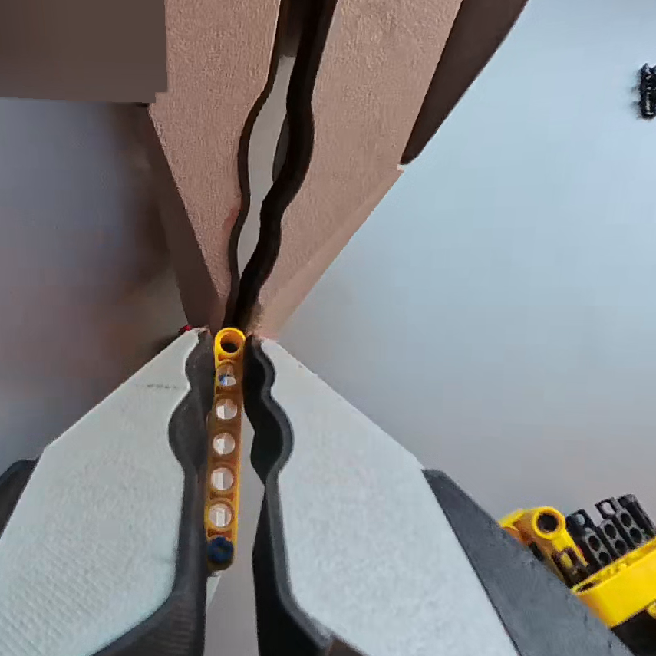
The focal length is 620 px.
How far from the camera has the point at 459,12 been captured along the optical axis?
0.455 ft

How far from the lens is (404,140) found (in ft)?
0.471

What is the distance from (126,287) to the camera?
0.175 metres

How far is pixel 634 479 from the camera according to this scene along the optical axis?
18.8cm

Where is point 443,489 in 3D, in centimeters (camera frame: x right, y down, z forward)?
(1.6, 2.5, 9.3)

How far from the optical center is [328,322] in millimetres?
186

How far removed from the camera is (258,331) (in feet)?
0.498

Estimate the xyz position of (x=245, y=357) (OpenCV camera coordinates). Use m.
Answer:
(-0.019, 0.007, 0.133)

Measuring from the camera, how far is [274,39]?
0.131m

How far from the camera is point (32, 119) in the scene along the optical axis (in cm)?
19.0

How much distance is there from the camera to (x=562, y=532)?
15.1 cm
